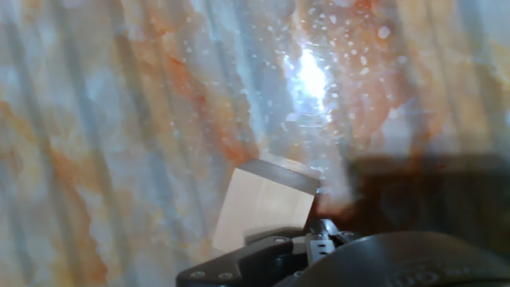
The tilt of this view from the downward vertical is 12 degrees.
